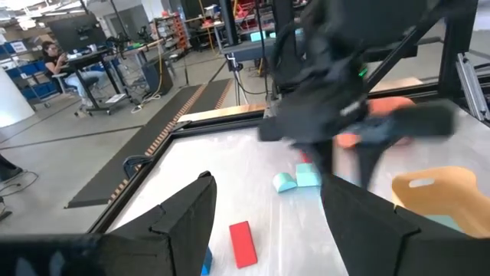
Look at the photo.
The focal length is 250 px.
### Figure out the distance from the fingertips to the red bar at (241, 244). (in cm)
26.6 centimetres

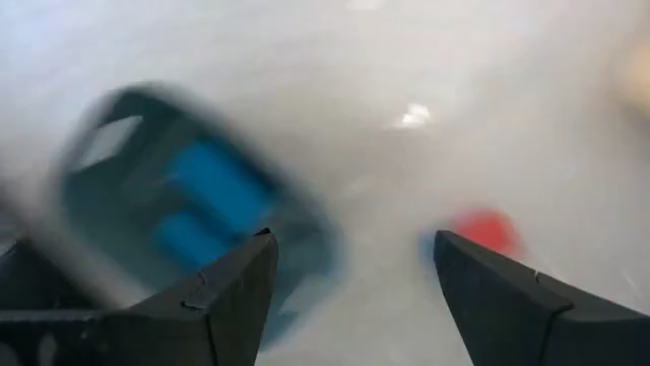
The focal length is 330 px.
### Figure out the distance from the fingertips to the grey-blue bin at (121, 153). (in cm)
16.5 centimetres

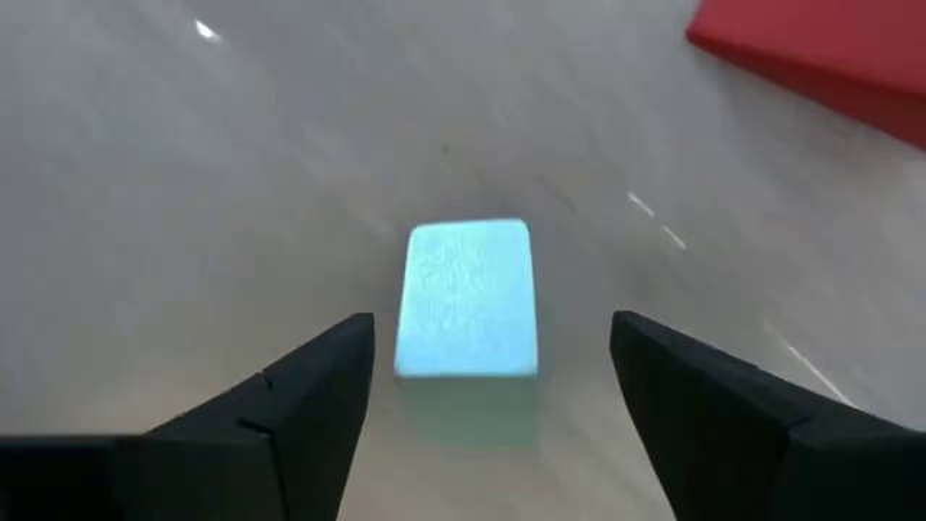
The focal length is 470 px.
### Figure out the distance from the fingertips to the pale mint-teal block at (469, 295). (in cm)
1.3 centimetres

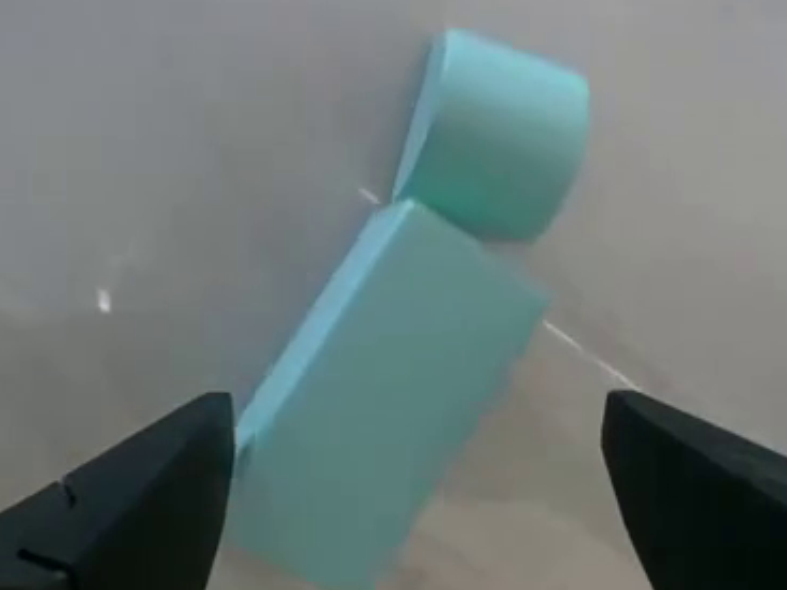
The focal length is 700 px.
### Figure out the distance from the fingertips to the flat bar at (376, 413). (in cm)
1.9 centimetres

